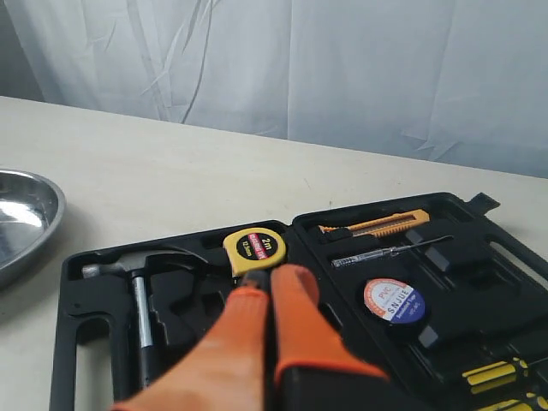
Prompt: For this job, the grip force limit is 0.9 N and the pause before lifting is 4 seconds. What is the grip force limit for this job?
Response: The grip force limit is 0.9 N.

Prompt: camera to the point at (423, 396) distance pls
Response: 11.1 inches

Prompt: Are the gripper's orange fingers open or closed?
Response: Closed, or nearly so

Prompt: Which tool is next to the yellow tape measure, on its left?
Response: A hammer

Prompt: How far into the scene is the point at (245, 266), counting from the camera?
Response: 14.3 inches

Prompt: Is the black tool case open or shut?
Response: The black tool case is open.

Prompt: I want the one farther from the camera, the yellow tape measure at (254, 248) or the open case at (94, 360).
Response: The yellow tape measure

